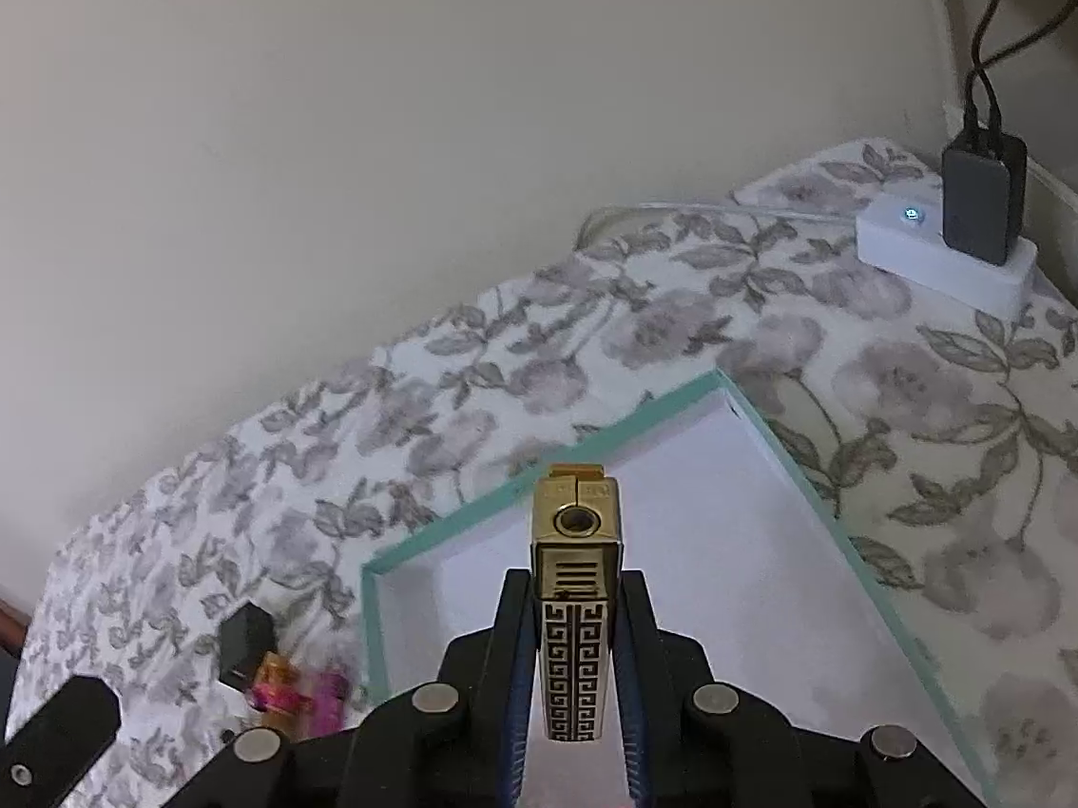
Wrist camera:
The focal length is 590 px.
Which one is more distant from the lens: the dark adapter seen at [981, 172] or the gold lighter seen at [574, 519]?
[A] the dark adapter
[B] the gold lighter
[A] the dark adapter
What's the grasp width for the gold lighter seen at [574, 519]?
1.5cm
